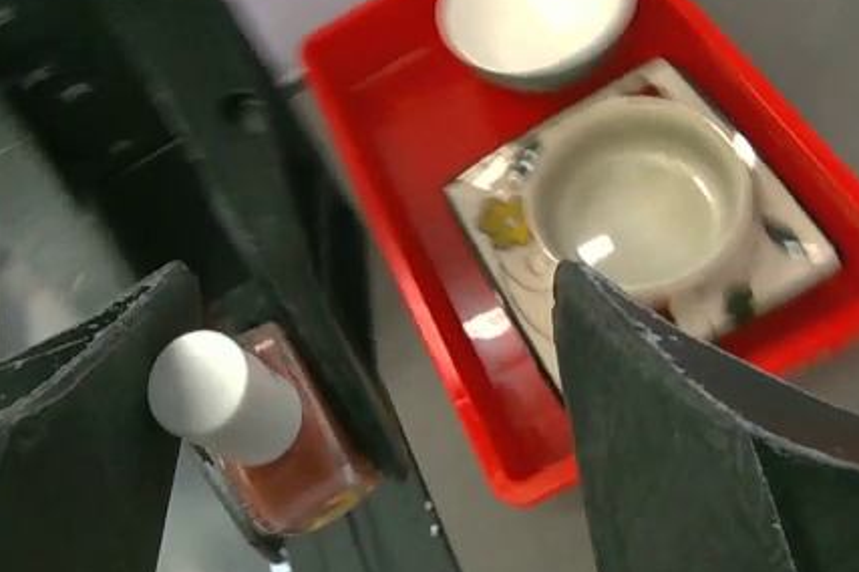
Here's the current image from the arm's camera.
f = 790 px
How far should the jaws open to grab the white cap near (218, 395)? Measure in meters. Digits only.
0.015
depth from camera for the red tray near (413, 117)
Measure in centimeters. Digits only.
72.3
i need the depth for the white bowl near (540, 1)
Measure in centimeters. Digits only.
65.7
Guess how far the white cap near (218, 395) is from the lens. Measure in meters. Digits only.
0.117
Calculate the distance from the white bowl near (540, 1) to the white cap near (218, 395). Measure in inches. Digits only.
23.1
